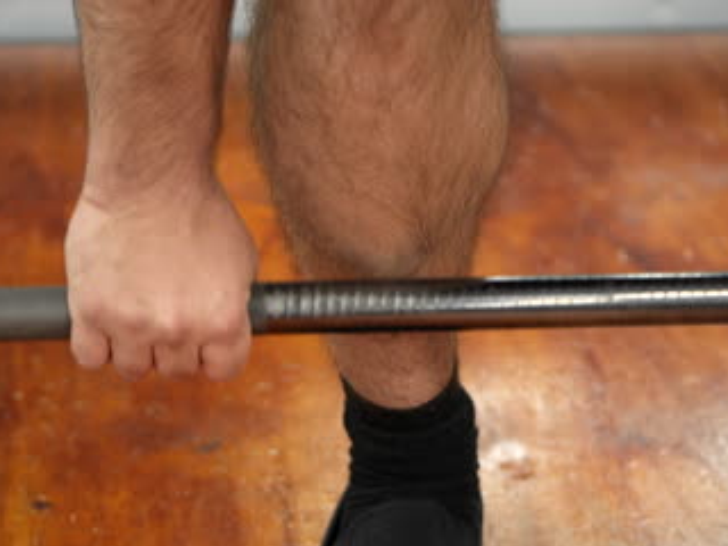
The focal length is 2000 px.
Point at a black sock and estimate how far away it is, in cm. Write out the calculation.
Pixel: (415, 453)
Endpoints: (351, 449), (476, 458)
Apparent size = sqrt((476 - 351)**2 + (458 - 449)**2) = 125 px
Actual size ~ 8.3 cm
Depth = focal length * actual size / apparent size = 2000 * 8.3 / 125 = 132.8 cm
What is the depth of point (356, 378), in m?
1.311
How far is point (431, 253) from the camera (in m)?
1.265
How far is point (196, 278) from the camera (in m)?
1.167
